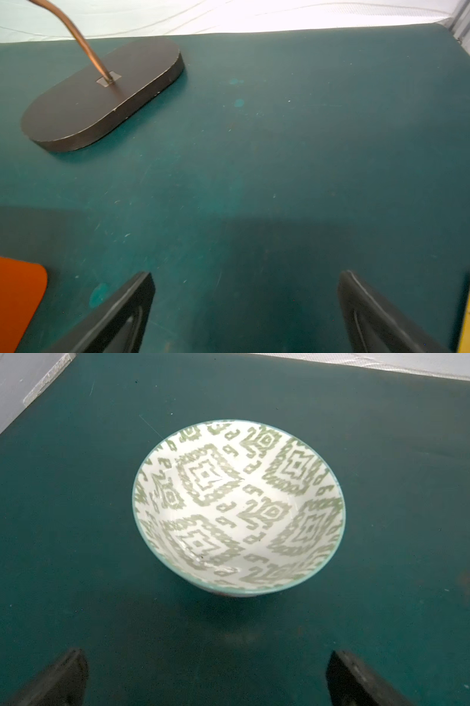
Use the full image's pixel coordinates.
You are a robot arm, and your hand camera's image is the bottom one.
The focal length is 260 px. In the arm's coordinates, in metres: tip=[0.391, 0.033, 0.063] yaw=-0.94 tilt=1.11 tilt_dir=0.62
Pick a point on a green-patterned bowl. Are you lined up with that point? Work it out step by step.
Green-patterned bowl: at (238, 508)
Going straight down, the gripper lands at: (207, 684)
Gap right in the picture ≈ 0.023 m
Gap up in the picture ≈ 0.102 m
Picture right, in the arm's axes = (cos(yaw), sin(yaw)) = (cos(-0.94), sin(-0.94)) = (0.590, -0.808)
Picture up, in the arm's axes = (-sin(yaw), cos(yaw)) = (0.808, 0.590)
Move = gap right × picture right + gap up × picture up = 0.023 × (0.590, -0.808) + 0.102 × (0.808, 0.590) = (0.096, 0.042) m
Goal = tip + move = (0.391, 0.033) + (0.096, 0.042) = (0.487, 0.075) m
Distance to move = √(0.096² + 0.042²) = 0.105 m
Lined up (within 0.02 m)? 0.105 ≥ 0.02, so no
